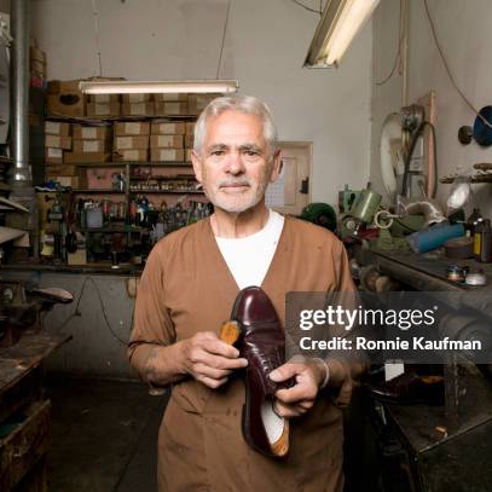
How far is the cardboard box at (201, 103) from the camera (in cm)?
546.9
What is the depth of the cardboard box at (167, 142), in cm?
548.0
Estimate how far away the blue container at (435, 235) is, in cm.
241.2
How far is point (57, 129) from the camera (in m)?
5.55
